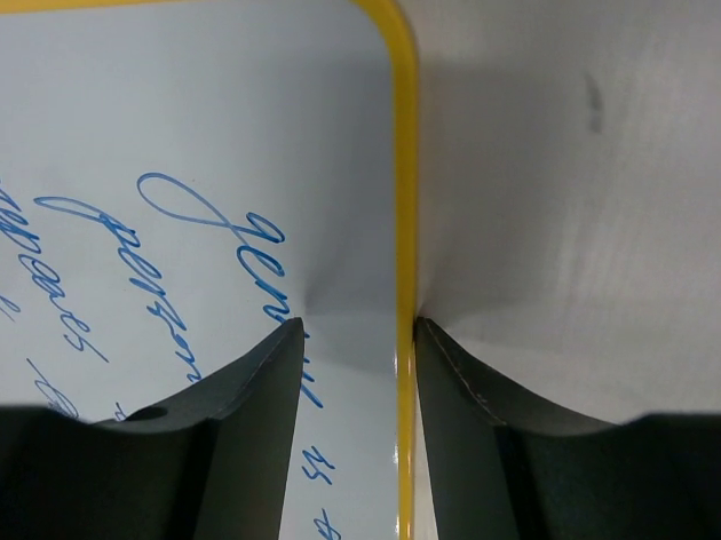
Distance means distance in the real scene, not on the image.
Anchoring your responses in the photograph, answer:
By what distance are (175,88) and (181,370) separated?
0.123 meters

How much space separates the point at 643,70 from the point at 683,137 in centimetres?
1.9

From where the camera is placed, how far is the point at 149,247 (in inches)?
6.70

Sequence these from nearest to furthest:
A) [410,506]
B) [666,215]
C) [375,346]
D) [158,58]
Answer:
[666,215] → [158,58] → [375,346] → [410,506]

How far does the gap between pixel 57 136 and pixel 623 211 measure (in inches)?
7.28

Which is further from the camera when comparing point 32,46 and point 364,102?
point 32,46

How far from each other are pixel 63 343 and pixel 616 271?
9.61 inches

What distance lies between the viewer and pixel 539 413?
73 millimetres

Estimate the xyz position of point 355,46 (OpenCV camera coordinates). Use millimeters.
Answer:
(-1, -57, 115)

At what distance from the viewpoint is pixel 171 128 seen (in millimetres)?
143

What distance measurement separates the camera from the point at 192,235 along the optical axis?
0.527 feet

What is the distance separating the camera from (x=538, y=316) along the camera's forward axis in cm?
13.6

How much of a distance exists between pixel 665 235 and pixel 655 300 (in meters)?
0.020

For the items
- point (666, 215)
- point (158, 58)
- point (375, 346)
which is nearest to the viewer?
point (666, 215)

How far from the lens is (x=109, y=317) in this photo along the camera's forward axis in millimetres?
199

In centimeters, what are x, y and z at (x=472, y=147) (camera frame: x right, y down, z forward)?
(3.0, -3.3, 11.9)

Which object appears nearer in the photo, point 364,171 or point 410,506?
point 364,171

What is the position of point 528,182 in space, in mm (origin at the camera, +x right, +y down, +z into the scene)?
(45, -23, 119)

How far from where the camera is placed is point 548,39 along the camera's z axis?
10.2 cm

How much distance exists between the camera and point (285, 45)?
0.120 meters

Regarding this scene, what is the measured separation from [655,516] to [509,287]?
10.4 cm

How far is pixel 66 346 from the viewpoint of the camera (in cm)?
22.2
